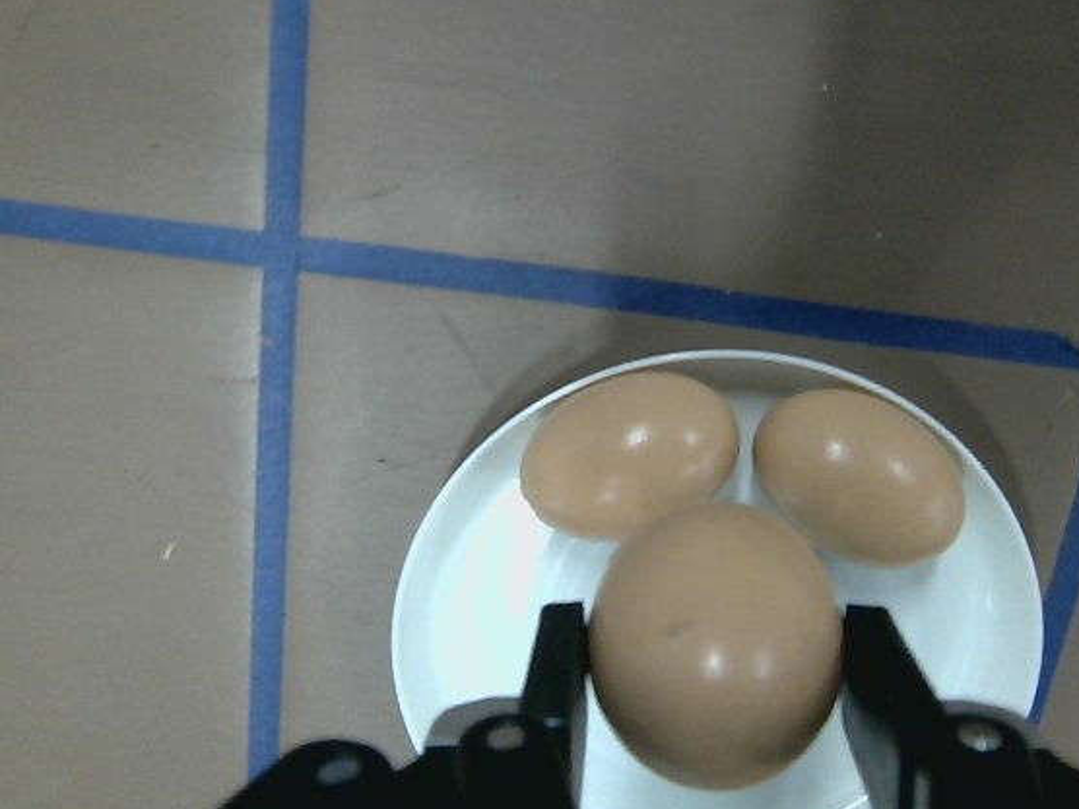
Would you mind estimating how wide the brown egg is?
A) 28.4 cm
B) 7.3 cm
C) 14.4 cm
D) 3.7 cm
D
